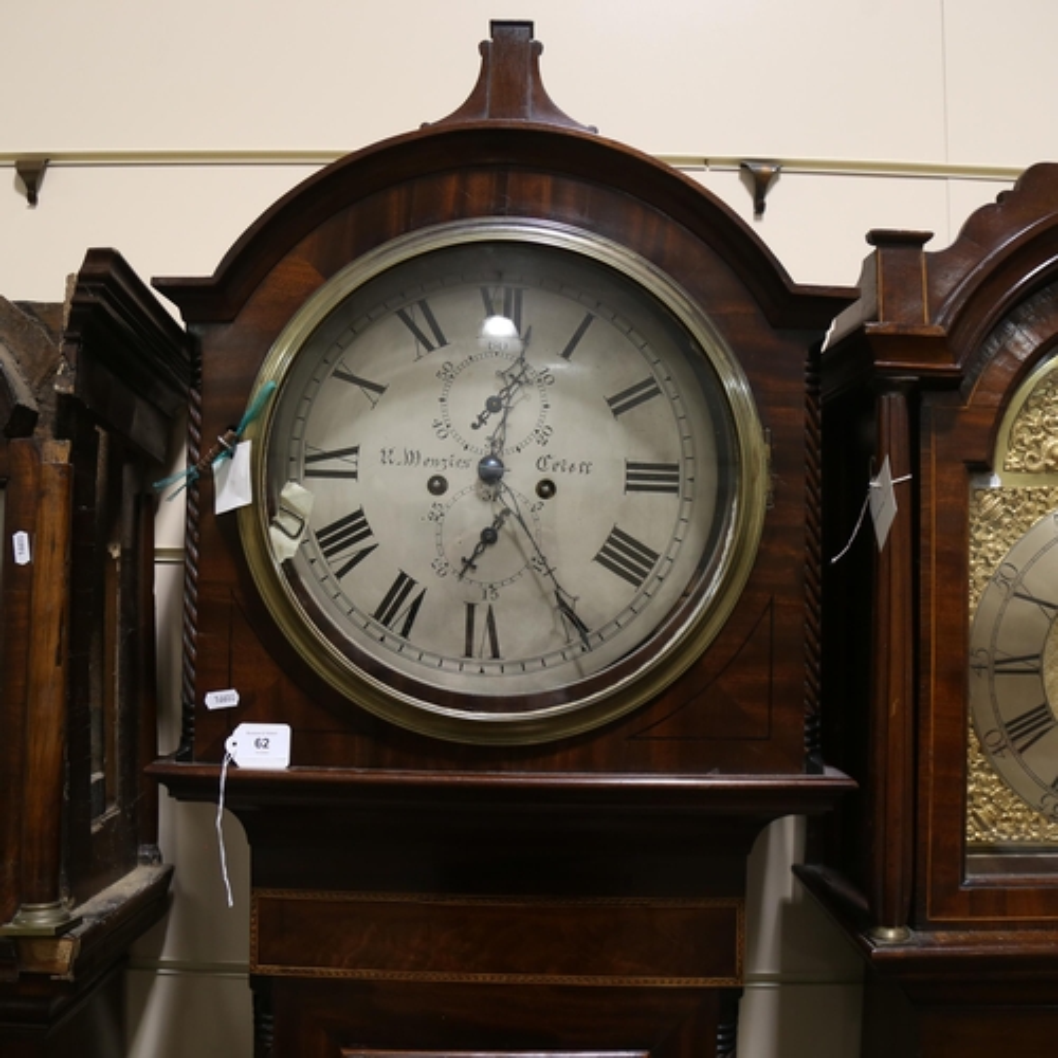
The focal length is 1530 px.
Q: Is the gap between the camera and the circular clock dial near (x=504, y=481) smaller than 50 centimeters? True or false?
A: False
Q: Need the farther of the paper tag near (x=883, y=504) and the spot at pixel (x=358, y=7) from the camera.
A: The spot at pixel (x=358, y=7)
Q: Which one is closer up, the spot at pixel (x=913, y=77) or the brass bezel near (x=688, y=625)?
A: The brass bezel near (x=688, y=625)
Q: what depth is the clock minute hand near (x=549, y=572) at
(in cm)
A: 101.2 centimeters
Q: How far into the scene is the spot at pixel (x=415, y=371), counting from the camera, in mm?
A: 1020 millimeters
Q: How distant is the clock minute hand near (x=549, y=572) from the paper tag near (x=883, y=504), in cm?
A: 22.8 centimeters
